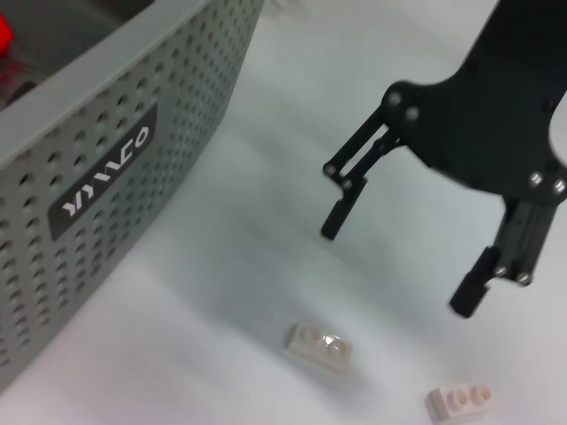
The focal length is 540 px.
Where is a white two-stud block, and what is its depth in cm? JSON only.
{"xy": [320, 347], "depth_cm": 27.6}
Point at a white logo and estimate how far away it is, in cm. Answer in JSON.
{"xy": [72, 207], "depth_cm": 17.4}
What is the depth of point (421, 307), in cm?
32.4
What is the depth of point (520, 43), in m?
0.177
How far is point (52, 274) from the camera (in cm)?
19.2
